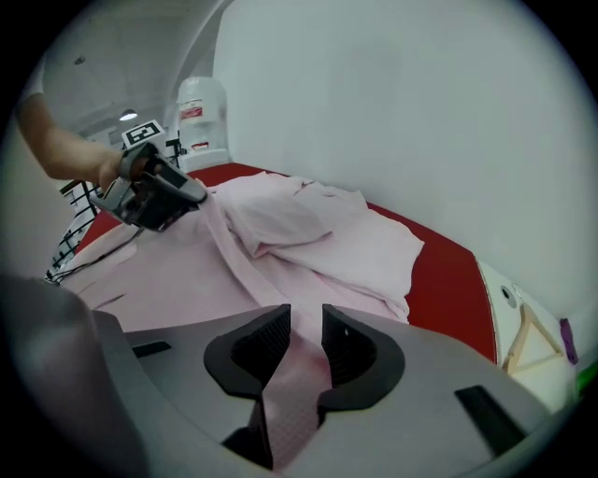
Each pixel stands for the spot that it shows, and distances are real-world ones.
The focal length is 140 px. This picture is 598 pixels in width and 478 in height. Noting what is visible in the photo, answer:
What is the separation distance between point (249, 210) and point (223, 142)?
82.9 cm

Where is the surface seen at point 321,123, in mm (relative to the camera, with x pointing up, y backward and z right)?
(363, -377, 54)

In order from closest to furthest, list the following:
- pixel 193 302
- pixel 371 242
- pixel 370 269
1. pixel 193 302
2. pixel 370 269
3. pixel 371 242

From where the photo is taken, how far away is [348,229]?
9.86 inches

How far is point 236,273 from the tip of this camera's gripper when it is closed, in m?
0.08

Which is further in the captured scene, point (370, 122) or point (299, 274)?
point (370, 122)

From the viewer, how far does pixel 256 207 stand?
0.27 meters

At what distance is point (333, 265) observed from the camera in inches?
6.75

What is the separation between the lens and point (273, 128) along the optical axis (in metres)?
0.50

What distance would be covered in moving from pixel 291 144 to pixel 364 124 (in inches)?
11.14

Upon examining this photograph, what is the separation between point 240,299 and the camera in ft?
0.43

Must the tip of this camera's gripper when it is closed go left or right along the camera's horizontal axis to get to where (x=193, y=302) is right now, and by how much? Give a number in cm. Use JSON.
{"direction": "left", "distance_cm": 10.7}

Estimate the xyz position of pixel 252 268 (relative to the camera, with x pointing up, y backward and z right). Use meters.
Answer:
(-0.035, -0.154, -0.060)

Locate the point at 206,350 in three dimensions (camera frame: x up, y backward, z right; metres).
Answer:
(-0.047, -0.042, -0.041)

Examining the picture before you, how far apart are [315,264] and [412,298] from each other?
136mm

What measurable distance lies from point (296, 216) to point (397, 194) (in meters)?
0.29

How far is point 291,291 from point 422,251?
0.26 meters

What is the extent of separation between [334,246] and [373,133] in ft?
1.11

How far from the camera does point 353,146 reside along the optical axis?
354 mm

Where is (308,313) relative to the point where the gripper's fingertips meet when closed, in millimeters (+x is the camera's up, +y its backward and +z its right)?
(-19, -19, 11)

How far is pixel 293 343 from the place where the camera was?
0.369 ft

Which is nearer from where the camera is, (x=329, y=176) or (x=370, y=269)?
(x=370, y=269)

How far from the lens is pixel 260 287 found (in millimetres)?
142

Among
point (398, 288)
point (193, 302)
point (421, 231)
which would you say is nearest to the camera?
point (193, 302)

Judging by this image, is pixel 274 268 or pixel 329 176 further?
pixel 329 176

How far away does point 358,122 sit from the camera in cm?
31.4

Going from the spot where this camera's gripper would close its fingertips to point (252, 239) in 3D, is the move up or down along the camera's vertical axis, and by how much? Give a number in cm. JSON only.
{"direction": "up", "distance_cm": 5.1}
